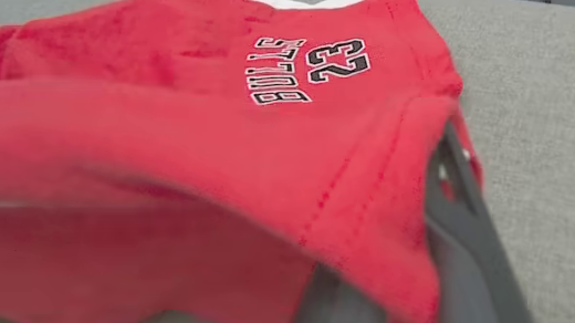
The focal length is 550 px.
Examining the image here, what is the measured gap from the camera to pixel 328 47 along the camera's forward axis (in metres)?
0.287

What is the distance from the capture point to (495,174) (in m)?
0.216

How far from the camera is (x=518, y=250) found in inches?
7.51

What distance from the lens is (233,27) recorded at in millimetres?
313

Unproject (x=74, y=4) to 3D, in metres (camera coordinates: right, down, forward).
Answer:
(-0.155, -0.118, 0.439)

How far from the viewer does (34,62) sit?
0.942 ft

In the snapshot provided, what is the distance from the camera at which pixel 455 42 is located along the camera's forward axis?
29.0 centimetres

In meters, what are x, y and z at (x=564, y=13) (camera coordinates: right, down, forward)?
(0.165, -0.089, 0.295)

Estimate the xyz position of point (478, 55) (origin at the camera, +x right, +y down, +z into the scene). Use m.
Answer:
(0.101, -0.057, 0.276)

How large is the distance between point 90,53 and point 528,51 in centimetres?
22.5

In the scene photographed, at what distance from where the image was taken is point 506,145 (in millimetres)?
226

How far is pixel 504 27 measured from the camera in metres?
0.295

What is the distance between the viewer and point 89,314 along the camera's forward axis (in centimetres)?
20.1
